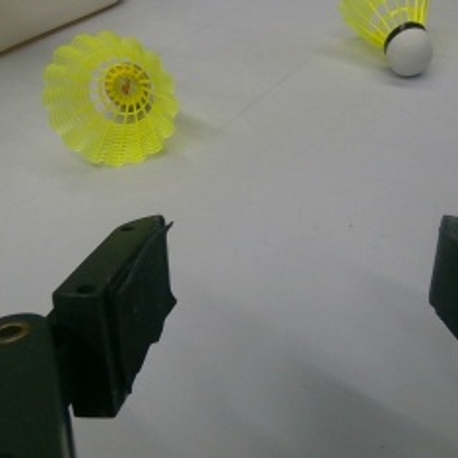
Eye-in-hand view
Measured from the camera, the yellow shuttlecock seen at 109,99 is 24.6 cm away.
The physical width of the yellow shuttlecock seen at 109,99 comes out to 6.3 cm.
